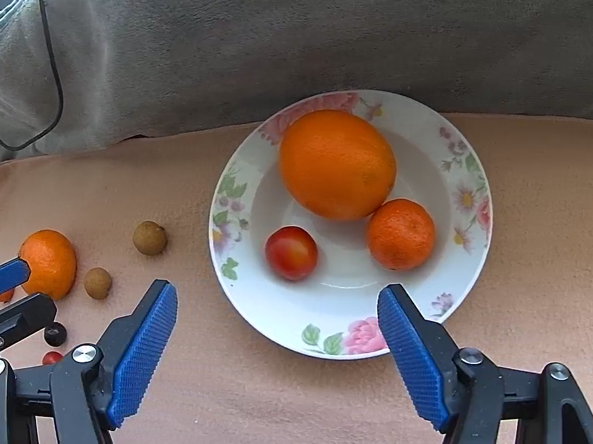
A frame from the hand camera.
The real width of the large speckled orange at 337,167 is roughly 7.0 centimetres.
The range from the camera to the plate is 18.5 centimetres.
The large speckled orange at 337,167 is at a depth of 17.5 centimetres.
